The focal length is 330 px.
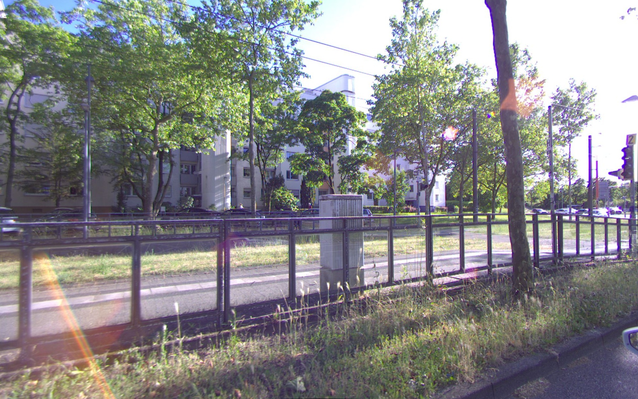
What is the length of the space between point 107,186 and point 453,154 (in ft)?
127

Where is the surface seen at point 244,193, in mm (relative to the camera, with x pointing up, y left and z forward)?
(1104, 10707, 45300)

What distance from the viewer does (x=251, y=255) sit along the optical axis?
28.9ft

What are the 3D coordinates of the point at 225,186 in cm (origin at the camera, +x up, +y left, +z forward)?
(183, 1158, 3934)

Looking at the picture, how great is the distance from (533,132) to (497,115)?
125 ft

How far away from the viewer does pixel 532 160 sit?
4290 cm

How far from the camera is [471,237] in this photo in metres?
13.6

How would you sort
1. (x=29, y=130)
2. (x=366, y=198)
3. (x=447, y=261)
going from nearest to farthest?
(x=447, y=261), (x=29, y=130), (x=366, y=198)

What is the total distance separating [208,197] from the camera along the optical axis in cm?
3835

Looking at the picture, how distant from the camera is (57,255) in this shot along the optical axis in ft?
29.6

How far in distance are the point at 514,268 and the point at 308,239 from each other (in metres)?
9.16

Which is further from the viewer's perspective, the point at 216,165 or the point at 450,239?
the point at 216,165

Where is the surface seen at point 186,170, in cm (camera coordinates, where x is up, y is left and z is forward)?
(371, 1671, 4062)

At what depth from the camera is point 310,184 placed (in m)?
47.0

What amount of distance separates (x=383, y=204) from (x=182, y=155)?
31.4 metres

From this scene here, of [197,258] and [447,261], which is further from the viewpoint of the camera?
[197,258]

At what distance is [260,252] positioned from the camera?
8973mm

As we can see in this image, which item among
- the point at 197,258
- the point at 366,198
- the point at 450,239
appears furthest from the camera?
the point at 366,198

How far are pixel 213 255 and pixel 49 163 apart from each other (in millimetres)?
34727

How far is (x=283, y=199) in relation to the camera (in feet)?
141

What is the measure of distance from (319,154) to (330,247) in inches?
1289

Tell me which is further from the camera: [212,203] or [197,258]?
[212,203]

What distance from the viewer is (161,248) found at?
1049 centimetres
